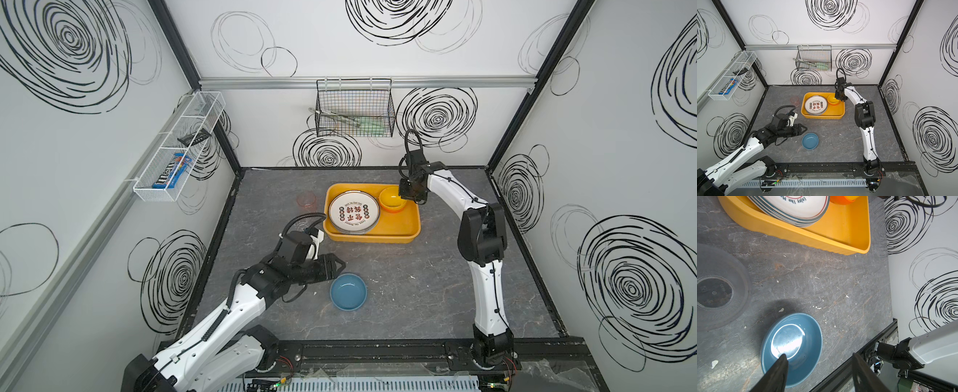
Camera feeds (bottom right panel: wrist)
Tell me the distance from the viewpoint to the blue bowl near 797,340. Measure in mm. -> 229 millimeters
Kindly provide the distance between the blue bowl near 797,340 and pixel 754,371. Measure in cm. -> 8.6 centimeters
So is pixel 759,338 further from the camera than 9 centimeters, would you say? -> yes
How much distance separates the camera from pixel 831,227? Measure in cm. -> 32.1 centimeters
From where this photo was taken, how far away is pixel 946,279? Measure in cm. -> 54.1 centimeters
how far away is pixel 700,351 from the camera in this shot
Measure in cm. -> 13.5 centimeters
